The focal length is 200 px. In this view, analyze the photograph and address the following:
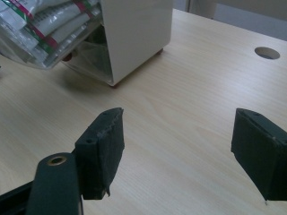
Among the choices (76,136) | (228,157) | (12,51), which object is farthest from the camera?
(76,136)

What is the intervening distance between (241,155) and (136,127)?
16.8cm

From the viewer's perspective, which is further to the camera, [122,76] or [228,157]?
[122,76]

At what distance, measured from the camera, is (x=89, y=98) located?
287 mm

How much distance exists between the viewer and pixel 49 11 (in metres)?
0.173

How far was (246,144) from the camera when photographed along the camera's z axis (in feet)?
0.275

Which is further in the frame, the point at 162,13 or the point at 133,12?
the point at 162,13

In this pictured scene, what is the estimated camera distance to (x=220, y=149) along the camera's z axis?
22.1cm

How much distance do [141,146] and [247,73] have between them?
229 mm

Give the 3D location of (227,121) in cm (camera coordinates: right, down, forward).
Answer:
(11.2, 1.9, 25.1)

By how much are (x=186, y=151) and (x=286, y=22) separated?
80.43 inches

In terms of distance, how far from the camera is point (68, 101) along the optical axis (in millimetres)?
283

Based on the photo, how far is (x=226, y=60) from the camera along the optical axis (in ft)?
1.150

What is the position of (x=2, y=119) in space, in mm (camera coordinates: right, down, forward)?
(-179, 15, 263)

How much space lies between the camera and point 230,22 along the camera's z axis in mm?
1913

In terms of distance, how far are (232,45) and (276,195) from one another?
38.7 cm

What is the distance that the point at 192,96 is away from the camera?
0.936 feet
